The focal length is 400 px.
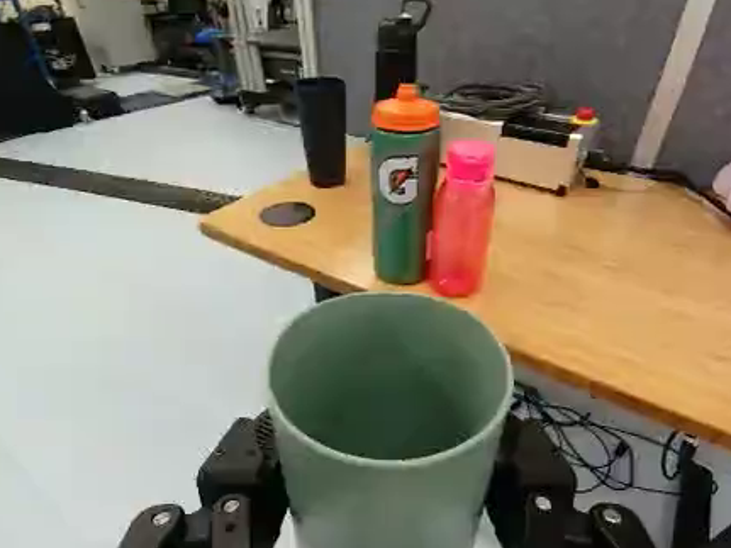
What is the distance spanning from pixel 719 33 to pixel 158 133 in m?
3.484

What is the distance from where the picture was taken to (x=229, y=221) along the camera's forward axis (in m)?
0.599

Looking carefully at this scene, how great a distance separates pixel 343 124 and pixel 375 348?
1.896 feet

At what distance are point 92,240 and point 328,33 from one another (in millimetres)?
1493

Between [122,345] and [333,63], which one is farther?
[122,345]

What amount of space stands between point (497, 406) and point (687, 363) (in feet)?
1.254

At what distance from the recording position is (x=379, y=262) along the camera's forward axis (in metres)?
0.483

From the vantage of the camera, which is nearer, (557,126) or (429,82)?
(557,126)

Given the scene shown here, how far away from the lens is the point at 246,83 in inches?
128.85

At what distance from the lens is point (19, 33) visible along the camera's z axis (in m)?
3.504

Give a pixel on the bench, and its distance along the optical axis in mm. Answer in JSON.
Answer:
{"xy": [664, 287], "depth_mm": 476}

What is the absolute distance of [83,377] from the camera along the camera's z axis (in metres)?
1.209

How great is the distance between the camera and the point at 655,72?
2.387 ft

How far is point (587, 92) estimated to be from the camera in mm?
799

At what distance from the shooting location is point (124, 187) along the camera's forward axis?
96.14 inches

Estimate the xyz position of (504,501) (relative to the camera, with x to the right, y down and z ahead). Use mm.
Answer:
(46, 74, 121)

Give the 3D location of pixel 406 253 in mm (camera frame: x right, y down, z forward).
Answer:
(48, -21, 465)

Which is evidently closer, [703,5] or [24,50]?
[703,5]
